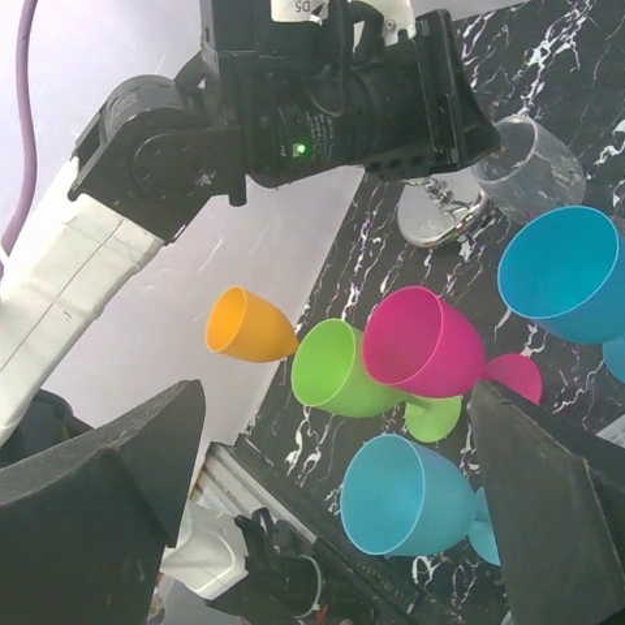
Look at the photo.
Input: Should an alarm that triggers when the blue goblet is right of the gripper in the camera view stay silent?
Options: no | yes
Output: no
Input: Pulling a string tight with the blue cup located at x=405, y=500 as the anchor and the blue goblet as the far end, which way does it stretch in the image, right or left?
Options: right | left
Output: right
